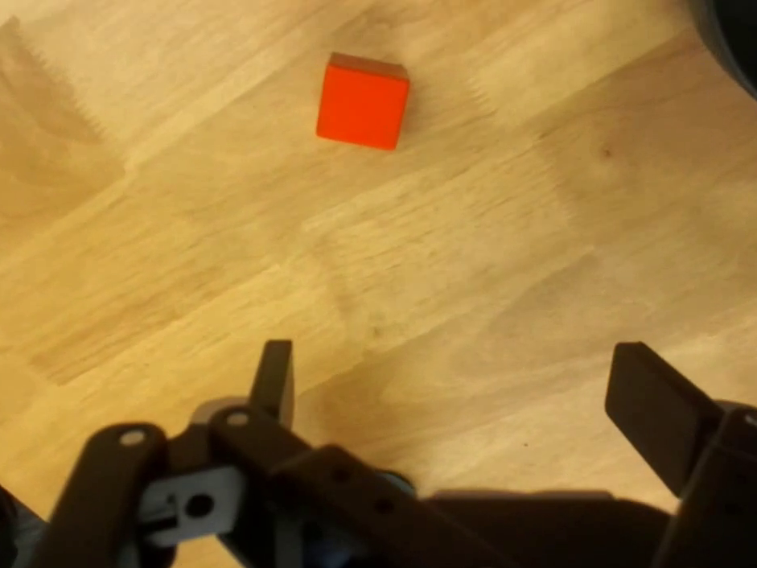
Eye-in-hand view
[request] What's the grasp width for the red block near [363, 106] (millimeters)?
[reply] around 34 millimeters
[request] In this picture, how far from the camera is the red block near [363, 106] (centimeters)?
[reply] around 23.3 centimeters
